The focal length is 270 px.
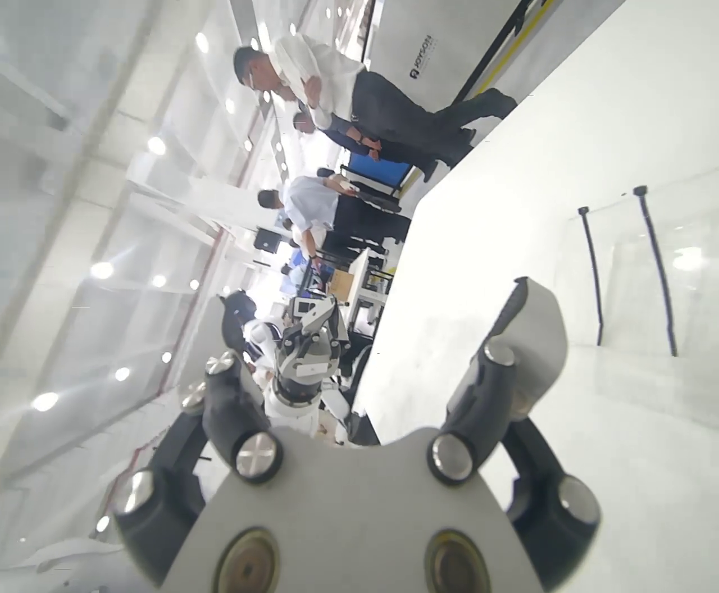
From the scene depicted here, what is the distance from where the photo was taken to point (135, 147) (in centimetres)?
245.6

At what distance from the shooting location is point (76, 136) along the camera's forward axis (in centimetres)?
214.8

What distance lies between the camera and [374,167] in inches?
131.68

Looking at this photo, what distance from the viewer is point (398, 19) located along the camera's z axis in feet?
6.174

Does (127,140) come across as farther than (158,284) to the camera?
No

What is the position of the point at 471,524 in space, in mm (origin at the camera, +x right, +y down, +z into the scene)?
(20, 46, 48)

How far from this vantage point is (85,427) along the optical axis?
2991 mm

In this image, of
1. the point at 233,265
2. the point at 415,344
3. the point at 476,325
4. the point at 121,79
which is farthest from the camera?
the point at 233,265

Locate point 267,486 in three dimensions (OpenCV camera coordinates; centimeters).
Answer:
(-2.1, 4.3, 5.4)

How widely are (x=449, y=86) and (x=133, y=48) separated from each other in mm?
2963

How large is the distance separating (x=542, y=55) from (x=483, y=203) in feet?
5.606

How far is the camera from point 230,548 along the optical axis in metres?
0.046

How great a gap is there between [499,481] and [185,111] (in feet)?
13.796

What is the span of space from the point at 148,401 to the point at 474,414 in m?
5.421

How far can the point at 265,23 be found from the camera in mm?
3585

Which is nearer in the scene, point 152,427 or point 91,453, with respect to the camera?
point 91,453

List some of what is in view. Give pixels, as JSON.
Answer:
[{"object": "clear sheet", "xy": [640, 369]}]

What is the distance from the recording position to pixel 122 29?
2.190 m
